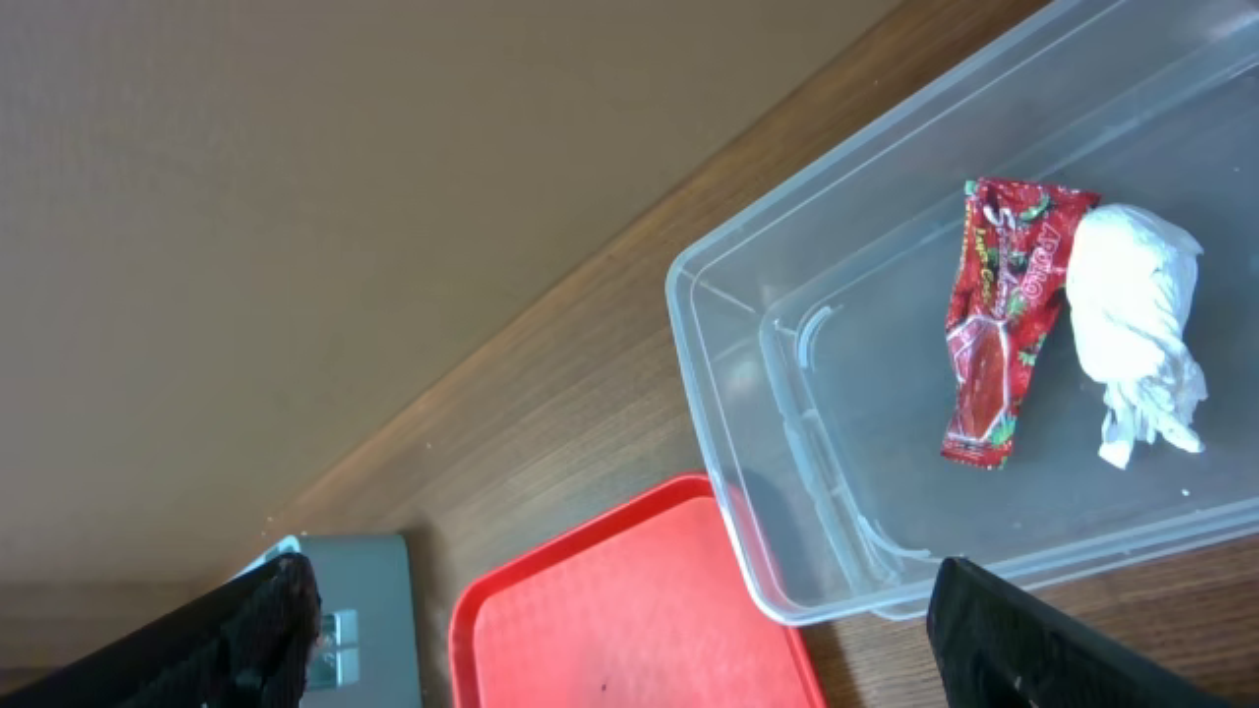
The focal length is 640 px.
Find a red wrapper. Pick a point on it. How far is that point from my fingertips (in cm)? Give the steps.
Where the fingertips would meet: pixel (622, 587), depth ≈ 9.5 cm
Red wrapper: pixel (1025, 215), depth ≈ 29.7 cm
Ahead = object depth − fingertip depth = 29.7 − 9.5 = 20.2 cm
Right of the fingertips ≈ 18.9 cm
Down from the fingertips ≈ -9.9 cm
Straight-line distance = √(ahead² + right² + down²) = √(20.2² + 18.9² + (-9.9)²) = 29.4 cm
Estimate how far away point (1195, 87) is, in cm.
28.4
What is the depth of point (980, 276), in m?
0.301
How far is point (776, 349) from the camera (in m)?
0.385
